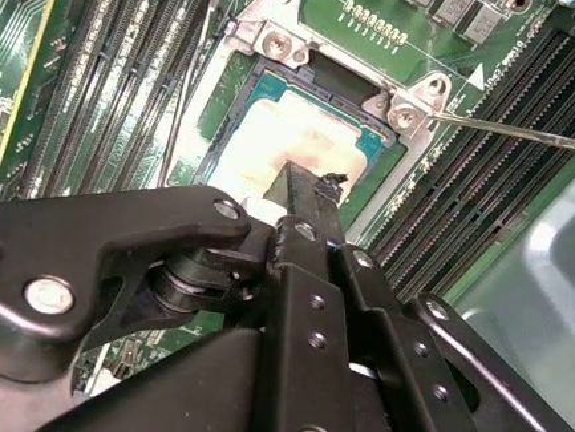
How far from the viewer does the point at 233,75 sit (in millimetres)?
164

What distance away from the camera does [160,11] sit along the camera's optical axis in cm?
15.3

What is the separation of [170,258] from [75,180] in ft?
0.300

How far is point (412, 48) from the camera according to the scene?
16.2 centimetres

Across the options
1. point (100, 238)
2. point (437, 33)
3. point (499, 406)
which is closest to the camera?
point (100, 238)

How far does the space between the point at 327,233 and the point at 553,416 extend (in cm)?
6.5

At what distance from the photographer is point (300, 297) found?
91 millimetres

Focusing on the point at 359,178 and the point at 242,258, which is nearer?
the point at 242,258

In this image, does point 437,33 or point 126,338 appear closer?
point 437,33

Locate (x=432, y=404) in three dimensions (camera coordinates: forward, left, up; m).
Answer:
(0.081, -0.022, -0.029)

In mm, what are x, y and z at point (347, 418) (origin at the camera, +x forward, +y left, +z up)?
(69, -8, -27)

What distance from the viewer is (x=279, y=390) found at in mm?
68

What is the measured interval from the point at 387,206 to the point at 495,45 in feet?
0.202

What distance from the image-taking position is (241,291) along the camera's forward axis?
0.361ft

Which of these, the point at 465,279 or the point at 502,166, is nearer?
the point at 502,166

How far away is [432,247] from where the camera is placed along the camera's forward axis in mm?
198

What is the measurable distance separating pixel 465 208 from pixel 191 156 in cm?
9.9

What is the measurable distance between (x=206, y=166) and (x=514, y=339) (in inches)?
4.75

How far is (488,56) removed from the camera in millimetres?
165

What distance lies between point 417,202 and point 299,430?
13.7 cm

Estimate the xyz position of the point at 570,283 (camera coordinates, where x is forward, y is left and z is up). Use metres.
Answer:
(0.175, -0.093, -0.022)

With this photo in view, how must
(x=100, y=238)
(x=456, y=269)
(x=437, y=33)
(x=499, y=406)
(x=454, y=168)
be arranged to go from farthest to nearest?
(x=456, y=269)
(x=454, y=168)
(x=437, y=33)
(x=499, y=406)
(x=100, y=238)

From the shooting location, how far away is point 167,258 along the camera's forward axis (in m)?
0.104
